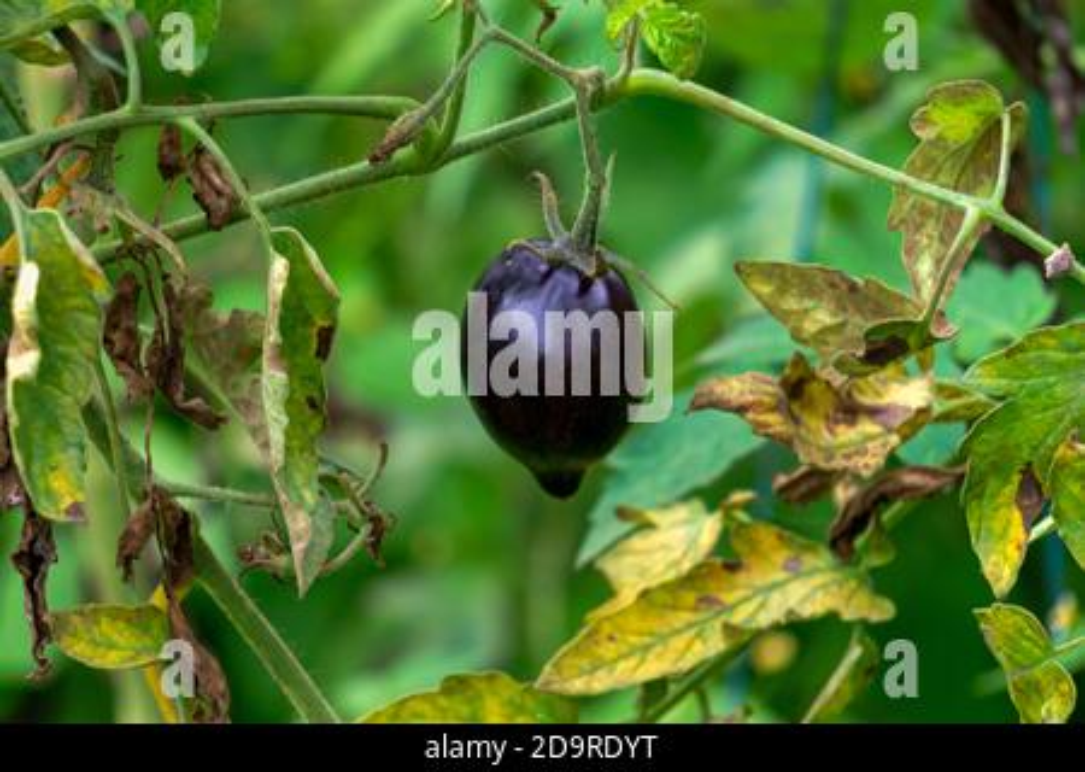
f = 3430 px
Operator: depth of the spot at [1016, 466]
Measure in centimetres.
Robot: 70.4cm
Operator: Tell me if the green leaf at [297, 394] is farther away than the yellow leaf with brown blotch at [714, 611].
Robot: no
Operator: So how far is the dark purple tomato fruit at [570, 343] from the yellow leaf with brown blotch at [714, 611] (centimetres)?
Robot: 9.1cm
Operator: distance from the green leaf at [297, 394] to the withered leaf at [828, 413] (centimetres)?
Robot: 13.4cm
